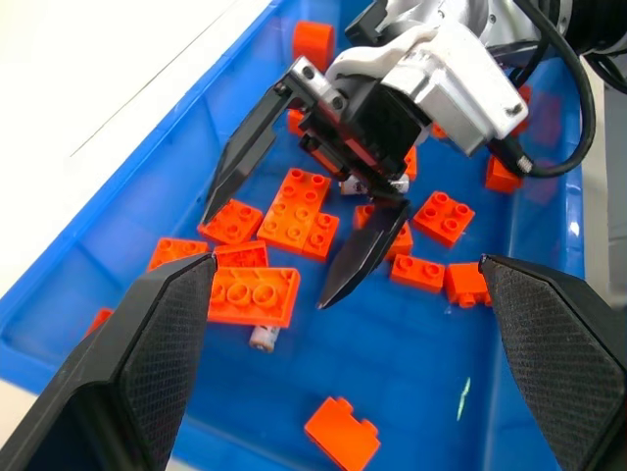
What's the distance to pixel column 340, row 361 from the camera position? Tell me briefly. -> 8 in or so.
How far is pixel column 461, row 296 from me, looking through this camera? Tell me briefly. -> Somewhere near 8 in.
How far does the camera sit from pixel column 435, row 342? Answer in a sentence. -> Pixel column 435, row 342 sits about 8 in away.
